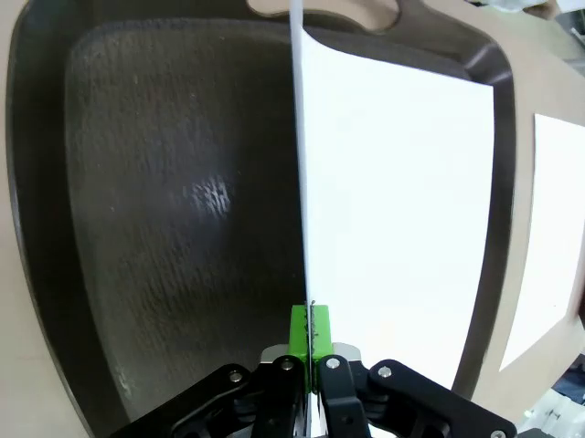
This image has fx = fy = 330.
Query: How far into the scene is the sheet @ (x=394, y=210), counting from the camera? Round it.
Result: 0.19 m
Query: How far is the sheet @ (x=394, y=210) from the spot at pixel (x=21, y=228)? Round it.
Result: 0.19 m
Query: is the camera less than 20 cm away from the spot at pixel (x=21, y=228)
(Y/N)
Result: Y
